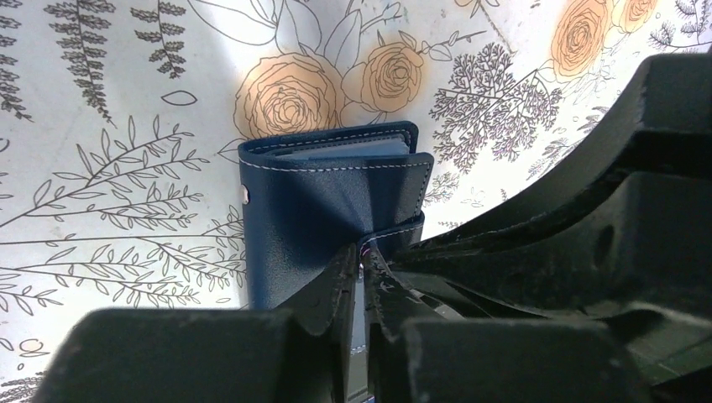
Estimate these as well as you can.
Pick the nearer of the spot at (33, 373) and the spot at (537, 191). The spot at (537, 191)
From the spot at (510, 49), how far is the spot at (537, 191) (inches)? Approximately 3.5 inches
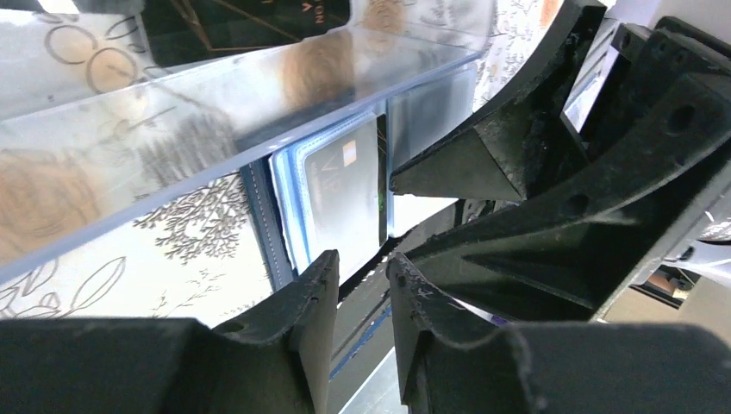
Pick the nearer of the spot at (344, 46) and the spot at (178, 213). The spot at (178, 213)
From the spot at (203, 169), how far is the spot at (196, 124) (inches)? Approximately 0.6 inches
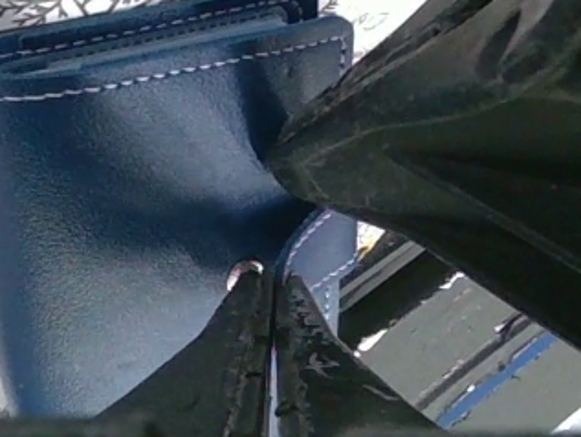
Pick the nearer of the spot at (107, 347) and the spot at (440, 129). The spot at (440, 129)
From the spot at (131, 81), how far is the spot at (21, 57) (inches)? Approximately 0.7 inches
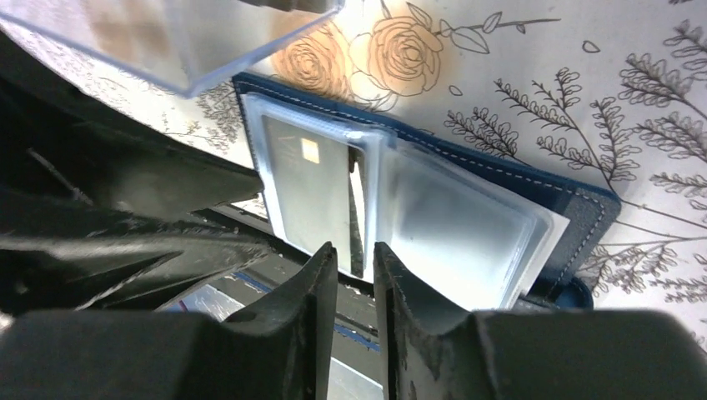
Pick the nearer of the spot at (528, 257) and the spot at (233, 82). The spot at (528, 257)
From the spot at (239, 319), how far is the spot at (458, 246) (inches)? Approximately 3.5 inches
